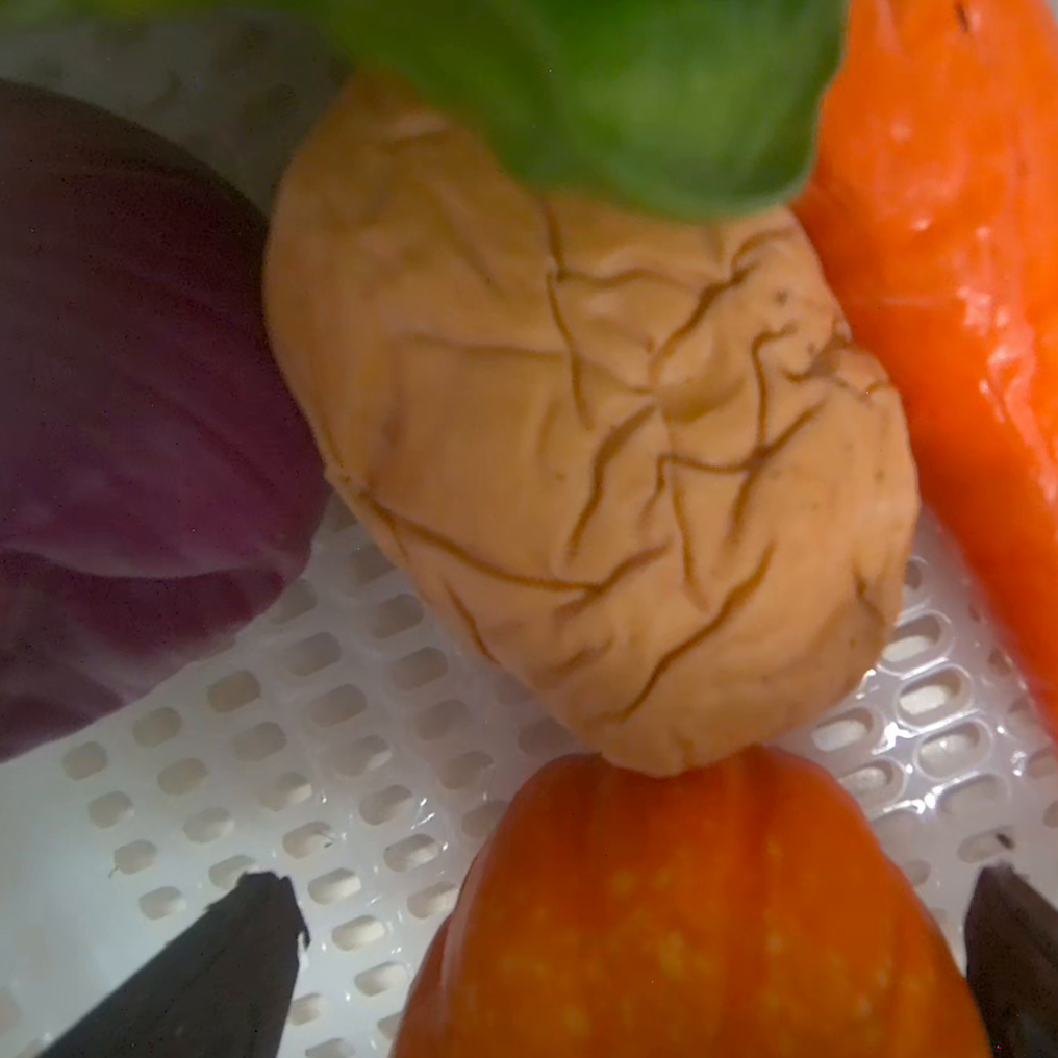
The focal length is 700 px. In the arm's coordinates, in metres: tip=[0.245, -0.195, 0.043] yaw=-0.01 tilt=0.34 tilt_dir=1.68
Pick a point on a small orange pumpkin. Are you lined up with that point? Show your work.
Small orange pumpkin: pixel (691, 983)
Where the gripper would land: (616, 922)
Error right in the image: about 0.009 m
Error up in the image: about 0.011 m, after correcting for the viewing angle (in raw pixels, the point is below the landing spot)
Image right, in the arm's axes = (cos(yaw), sin(yaw)) = (cos(-0.01), sin(-0.01)) = (1.000, -0.010)
Image up, in the arm's axes = (-sin(yaw), cos(yaw)) = (0.010, 1.000)
Move = error right * image right + error up * image up = 0.009 * (1.000, -0.010) + 0.011 * (0.010, 1.000) = (0.009, 0.011) m
Target = tip + move = (0.245, -0.195) + (0.009, 0.011) = (0.254, -0.184) m
Distance to move = sqrt(0.009^2 + 0.011^2) = 0.014 m
Lined up (within 0.02 m)? 0.014 < 0.02, so yes
